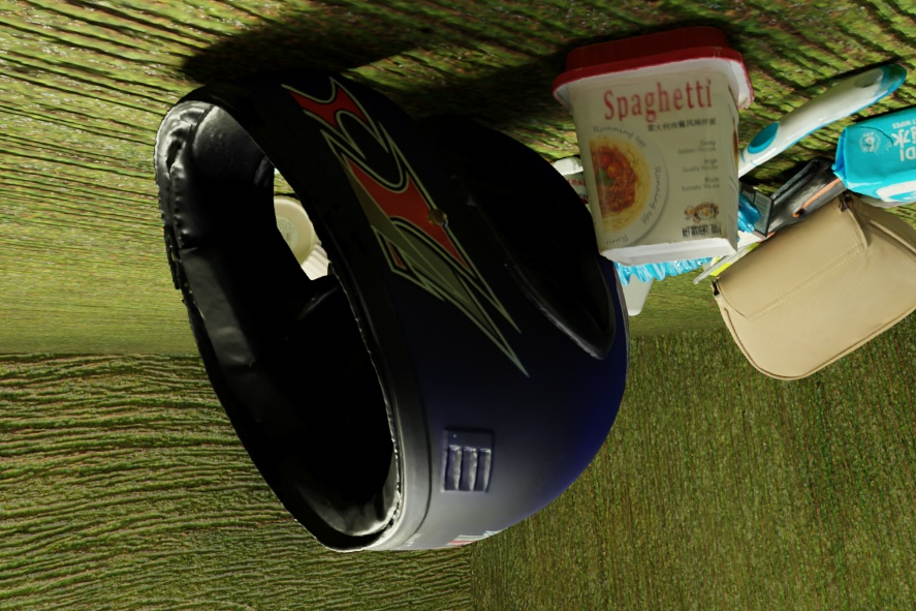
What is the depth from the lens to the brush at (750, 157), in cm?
73.2
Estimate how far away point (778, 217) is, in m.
0.895
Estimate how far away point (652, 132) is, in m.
0.528
